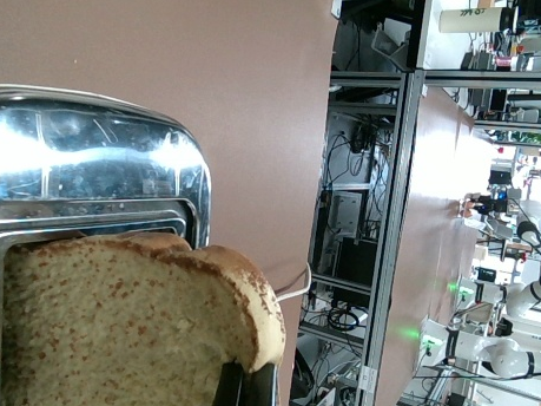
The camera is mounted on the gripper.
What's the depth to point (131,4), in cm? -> 41.1 centimeters
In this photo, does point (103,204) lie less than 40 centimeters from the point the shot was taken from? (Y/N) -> Y
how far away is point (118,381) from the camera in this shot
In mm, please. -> 163 millimeters
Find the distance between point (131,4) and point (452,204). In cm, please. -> 196.3 centimeters
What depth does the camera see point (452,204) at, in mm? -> 2108 millimeters
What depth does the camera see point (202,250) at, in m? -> 0.163 meters
